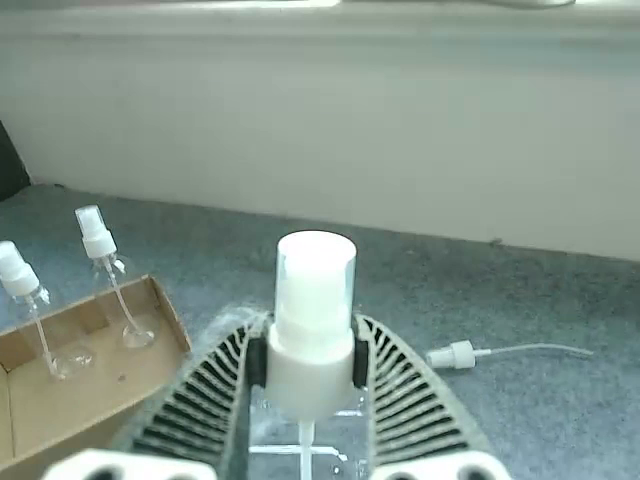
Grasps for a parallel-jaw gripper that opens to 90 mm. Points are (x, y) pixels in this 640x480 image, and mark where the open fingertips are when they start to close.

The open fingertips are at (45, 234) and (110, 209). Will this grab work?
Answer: No

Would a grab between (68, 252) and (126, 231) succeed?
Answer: Yes

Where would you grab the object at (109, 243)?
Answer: [[65, 262], [133, 231]]

